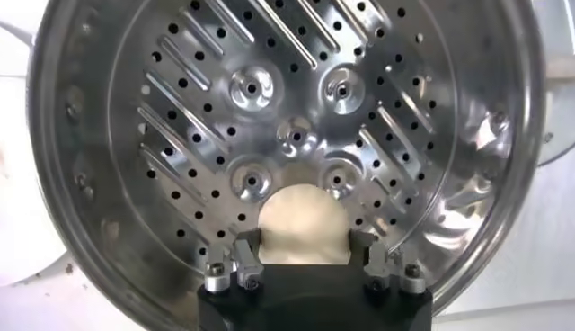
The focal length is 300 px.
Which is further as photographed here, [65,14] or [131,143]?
[131,143]

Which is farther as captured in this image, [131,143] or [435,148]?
[435,148]

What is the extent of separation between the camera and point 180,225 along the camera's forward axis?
23.0 centimetres

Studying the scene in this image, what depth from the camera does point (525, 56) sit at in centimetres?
21.9

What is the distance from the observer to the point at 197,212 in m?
0.236

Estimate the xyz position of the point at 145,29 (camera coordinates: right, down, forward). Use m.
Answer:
(-0.097, -0.091, 0.194)

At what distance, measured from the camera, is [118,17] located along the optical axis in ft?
0.571

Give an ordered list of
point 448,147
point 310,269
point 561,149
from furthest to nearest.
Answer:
point 561,149
point 448,147
point 310,269

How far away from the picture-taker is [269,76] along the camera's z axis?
0.712 ft

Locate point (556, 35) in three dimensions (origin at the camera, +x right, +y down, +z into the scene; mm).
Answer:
(363, -179, 400)

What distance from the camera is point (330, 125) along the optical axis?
232mm

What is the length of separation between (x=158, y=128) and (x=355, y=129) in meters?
0.150

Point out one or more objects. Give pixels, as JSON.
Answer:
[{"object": "bun", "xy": [302, 225]}]

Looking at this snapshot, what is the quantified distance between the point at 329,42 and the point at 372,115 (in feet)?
0.217

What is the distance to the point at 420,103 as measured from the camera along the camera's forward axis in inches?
9.28

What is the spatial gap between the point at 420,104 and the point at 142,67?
21.1 cm

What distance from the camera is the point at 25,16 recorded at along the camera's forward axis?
0.309 metres

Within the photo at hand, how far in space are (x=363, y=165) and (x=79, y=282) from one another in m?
0.394
